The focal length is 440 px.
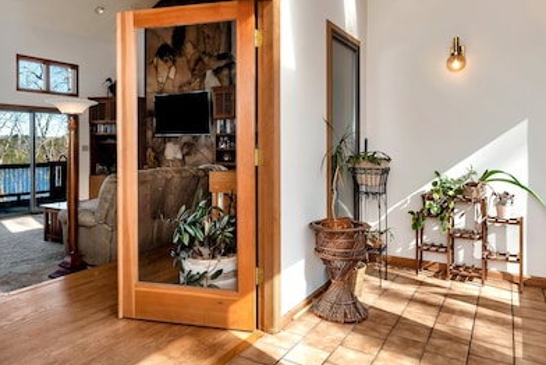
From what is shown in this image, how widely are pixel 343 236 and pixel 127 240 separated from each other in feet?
4.79

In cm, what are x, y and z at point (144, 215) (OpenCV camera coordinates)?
(-90, 22, 303)

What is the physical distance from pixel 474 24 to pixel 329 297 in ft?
9.34

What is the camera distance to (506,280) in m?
4.24

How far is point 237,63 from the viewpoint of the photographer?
2805 millimetres

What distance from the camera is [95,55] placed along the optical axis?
326 inches

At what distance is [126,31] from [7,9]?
530cm

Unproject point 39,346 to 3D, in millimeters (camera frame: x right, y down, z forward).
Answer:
(-1410, 980, 2648)

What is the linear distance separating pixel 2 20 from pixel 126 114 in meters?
5.52

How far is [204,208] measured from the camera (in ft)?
10.4

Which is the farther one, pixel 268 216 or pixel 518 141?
pixel 518 141

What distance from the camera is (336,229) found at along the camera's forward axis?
313cm

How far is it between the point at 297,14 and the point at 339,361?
2.21 meters

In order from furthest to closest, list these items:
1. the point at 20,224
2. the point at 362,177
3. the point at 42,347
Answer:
the point at 20,224, the point at 362,177, the point at 42,347

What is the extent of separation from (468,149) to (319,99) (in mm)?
1727

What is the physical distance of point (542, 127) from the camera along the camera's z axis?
4016 mm

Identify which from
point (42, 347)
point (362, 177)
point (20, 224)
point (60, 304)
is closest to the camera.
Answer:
point (42, 347)

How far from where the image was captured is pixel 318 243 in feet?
10.5

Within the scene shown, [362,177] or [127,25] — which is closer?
[127,25]

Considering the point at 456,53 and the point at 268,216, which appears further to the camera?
the point at 456,53

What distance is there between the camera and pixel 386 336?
299 cm

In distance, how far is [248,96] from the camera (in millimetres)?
2789

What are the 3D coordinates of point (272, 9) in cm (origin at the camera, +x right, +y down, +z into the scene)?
(-1, -109, 271)
